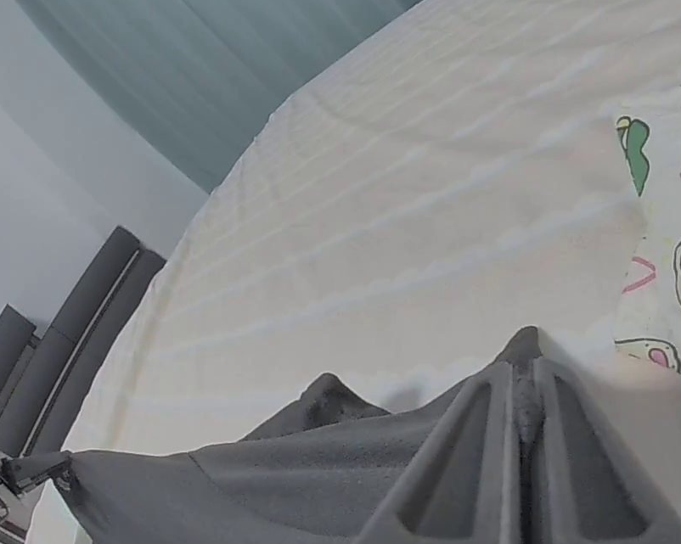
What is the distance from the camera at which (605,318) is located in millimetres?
171

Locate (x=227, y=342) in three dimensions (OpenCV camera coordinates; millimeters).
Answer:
(-122, 77, 508)

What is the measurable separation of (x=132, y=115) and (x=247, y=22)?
1.038 m

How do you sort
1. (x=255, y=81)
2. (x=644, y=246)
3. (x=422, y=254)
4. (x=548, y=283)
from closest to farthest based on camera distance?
(x=644, y=246), (x=548, y=283), (x=422, y=254), (x=255, y=81)

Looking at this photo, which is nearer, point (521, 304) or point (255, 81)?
point (521, 304)

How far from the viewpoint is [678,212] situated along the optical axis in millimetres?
118

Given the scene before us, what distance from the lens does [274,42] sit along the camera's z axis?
5.343 ft

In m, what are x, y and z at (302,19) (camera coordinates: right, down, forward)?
(-0.190, -0.894, 1.490)

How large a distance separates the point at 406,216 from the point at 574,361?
20.7cm

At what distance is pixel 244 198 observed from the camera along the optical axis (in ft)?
2.924

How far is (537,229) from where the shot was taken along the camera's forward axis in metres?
0.232

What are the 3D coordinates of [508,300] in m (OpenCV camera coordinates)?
(0.086, 0.018, 0.226)

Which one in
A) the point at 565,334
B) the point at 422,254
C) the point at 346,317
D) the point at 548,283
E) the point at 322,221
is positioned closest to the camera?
the point at 565,334

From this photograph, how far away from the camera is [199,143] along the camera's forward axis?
2.315m

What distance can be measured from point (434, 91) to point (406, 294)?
0.294 meters

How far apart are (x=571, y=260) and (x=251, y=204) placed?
67.7 centimetres

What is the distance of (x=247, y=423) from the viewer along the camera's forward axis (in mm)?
376

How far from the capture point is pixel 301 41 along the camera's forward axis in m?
1.575

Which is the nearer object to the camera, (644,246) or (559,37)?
(644,246)

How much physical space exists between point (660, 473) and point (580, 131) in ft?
0.684

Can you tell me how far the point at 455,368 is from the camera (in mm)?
232

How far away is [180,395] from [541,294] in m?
0.452

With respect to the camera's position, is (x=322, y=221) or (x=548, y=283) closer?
(x=548, y=283)
